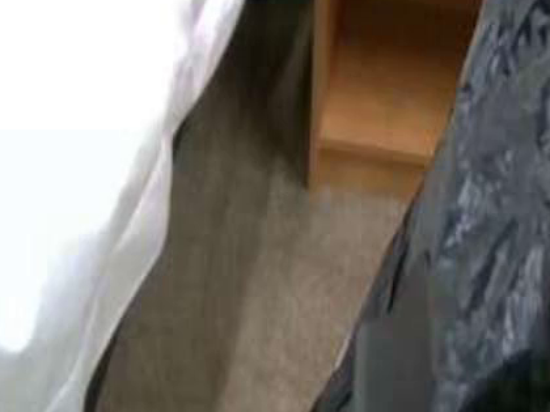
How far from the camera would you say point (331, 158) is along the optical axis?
836 mm

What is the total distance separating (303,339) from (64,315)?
1.702ft

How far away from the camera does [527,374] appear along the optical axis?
0.293ft

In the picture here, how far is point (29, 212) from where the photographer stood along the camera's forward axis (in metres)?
0.219

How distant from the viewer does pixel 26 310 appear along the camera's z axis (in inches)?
8.48

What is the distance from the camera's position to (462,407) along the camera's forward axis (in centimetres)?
9.1

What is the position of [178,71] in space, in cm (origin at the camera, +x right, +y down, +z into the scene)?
(-4.3, -4.6, 32.1)

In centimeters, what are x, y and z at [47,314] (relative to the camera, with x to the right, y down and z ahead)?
(-7.3, 2.8, 22.6)

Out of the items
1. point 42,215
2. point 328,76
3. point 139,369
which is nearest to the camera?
point 42,215

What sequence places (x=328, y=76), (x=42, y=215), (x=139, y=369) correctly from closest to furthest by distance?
1. (x=42, y=215)
2. (x=139, y=369)
3. (x=328, y=76)

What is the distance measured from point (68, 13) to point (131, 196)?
5.7 centimetres

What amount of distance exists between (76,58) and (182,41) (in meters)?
0.085

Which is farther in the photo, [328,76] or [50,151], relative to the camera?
[328,76]

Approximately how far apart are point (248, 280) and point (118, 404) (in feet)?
0.599

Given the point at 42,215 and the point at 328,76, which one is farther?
the point at 328,76

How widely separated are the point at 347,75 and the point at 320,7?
16.3 centimetres

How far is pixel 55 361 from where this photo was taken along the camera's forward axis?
9.19 inches

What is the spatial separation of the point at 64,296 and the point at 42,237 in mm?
19

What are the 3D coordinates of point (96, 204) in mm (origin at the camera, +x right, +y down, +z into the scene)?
(-63, 1, 250)

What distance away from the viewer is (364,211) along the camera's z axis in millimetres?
841

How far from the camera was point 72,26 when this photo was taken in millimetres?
247

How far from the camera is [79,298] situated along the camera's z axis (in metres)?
0.242
